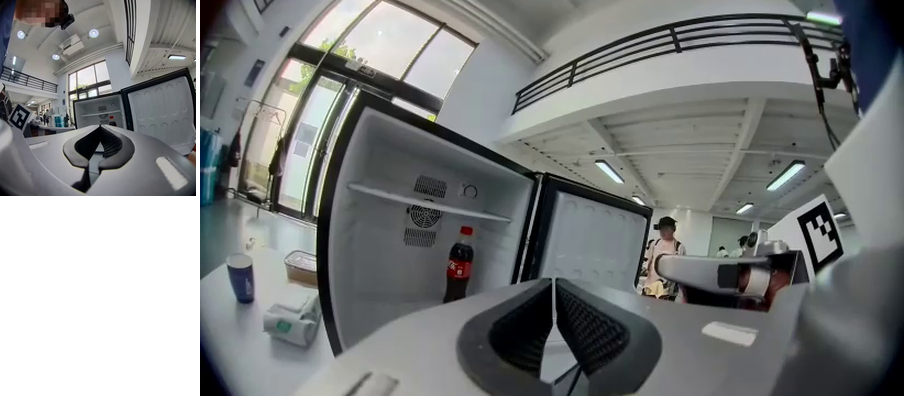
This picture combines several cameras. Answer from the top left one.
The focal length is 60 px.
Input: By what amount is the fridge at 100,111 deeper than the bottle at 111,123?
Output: 0.5 feet
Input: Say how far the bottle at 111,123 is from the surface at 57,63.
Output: 22.7 feet
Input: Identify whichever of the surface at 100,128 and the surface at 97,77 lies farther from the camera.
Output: the surface at 97,77
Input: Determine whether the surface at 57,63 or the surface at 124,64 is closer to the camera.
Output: the surface at 124,64
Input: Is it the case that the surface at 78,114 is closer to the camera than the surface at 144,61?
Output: yep
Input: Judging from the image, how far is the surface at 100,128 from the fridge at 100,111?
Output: 1.7 feet
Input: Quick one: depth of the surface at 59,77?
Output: 17.3 feet
